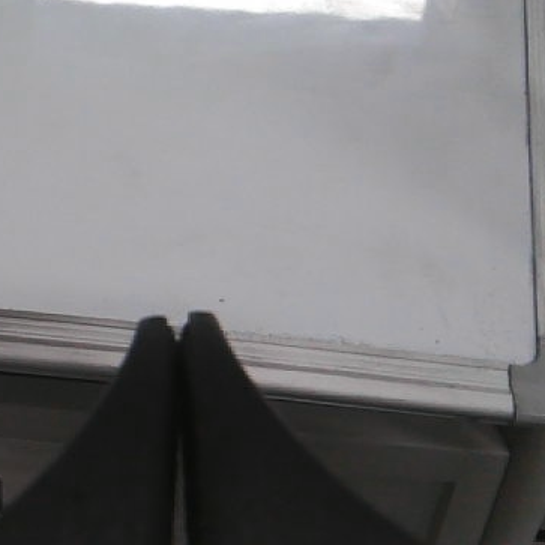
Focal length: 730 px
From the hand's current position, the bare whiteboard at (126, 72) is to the left.
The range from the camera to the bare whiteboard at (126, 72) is 30 centimetres.
